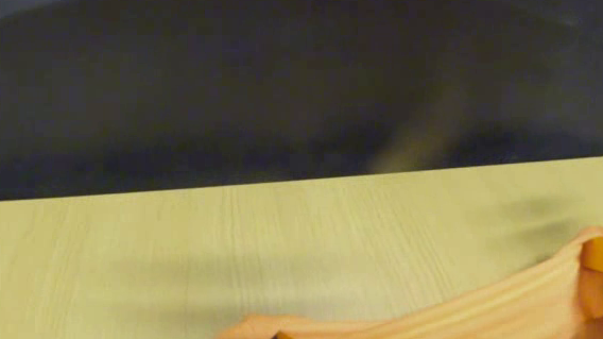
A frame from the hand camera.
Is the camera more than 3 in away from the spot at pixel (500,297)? yes
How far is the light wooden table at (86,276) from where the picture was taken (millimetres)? That's 242 mm.
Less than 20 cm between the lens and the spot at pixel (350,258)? no
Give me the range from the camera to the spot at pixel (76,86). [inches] Somewhere near 8.8 in.
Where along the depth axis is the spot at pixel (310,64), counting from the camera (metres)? About 0.260 m from the camera.
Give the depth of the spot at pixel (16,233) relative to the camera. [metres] About 0.256 m.
